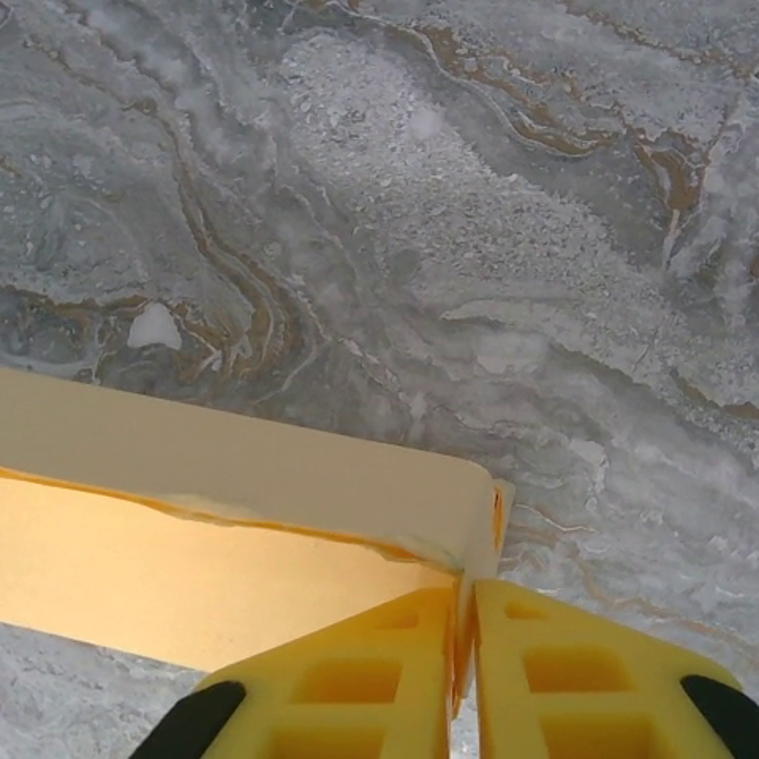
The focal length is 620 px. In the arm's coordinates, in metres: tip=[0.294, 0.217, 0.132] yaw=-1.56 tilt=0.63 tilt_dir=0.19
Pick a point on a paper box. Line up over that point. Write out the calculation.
Paper box: pixel (190, 536)
Where the gripper would land: (504, 545)
Gap right in the picture ≈ -0.049 m
Gap up in the picture ≈ 0.012 m
Picture right, in the arm's axes = (cos(yaw), sin(yaw)) = (cos(-1.56), sin(-1.56)) = (0.011, -1.000)
Picture up, in the arm's axes = (-sin(yaw), cos(yaw)) = (1.000, 0.011)
Move = gap right × picture right + gap up × picture up = -0.049 × (0.011, -1.000) + 0.012 × (1.000, 0.011) = (0.011, 0.049) m
Target = tip + move = (0.294, 0.217) + (0.011, 0.049) = (0.305, 0.266) m
Distance to move = √(0.011² + 0.049²) = 0.050 m
Lined up before the move (within 0.02 m)? 0.050 ≥ 0.02, so no
